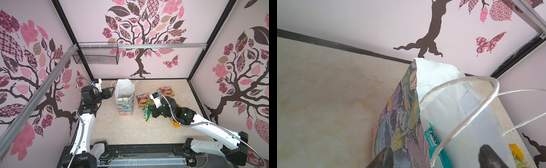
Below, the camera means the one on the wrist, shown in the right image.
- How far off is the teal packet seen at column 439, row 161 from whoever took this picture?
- roughly 11.1 inches
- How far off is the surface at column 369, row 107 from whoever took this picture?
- roughly 17.2 inches
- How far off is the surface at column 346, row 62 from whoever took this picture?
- roughly 19.3 inches
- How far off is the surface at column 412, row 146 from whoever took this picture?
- roughly 7.2 inches
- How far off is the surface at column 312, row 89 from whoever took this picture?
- roughly 15.9 inches
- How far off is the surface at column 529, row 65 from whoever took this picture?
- roughly 27.7 inches
